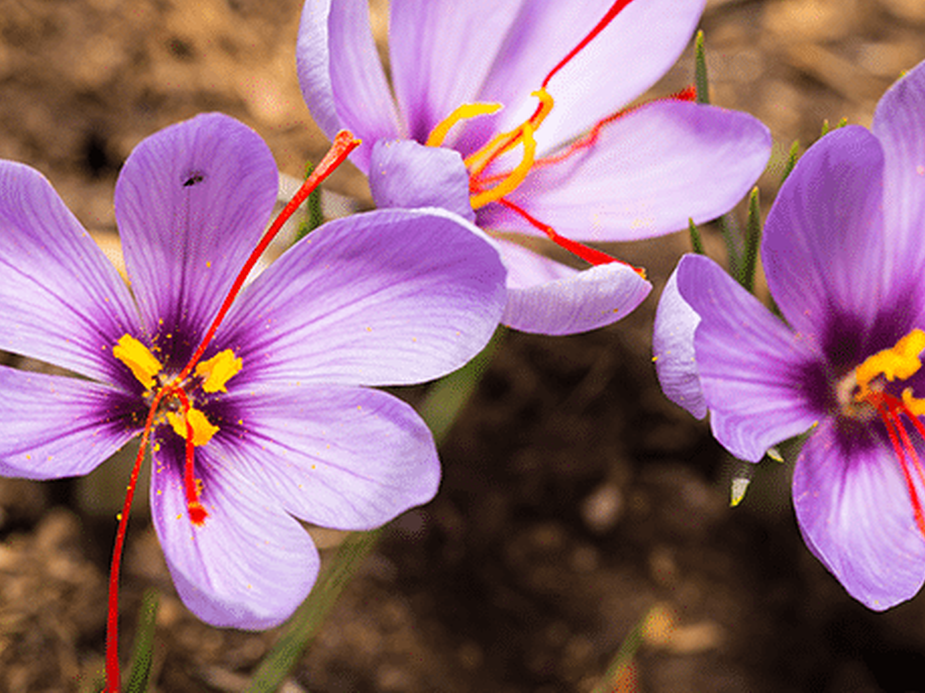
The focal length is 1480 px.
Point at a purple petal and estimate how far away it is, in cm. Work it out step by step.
Position in the image: (649, 174)
Edges: (483, 223), (770, 138)
Span in the image = sqrt((770 - 483)^2 + (223 - 138)^2) = 299 px
Real span ≈ 2.8 cm
Depth = focal length * real span / span in the image = 1480 * 2.8 / 299 = 13.9 cm
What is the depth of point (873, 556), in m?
0.127
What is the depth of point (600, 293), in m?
0.121
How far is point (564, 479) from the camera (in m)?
0.187
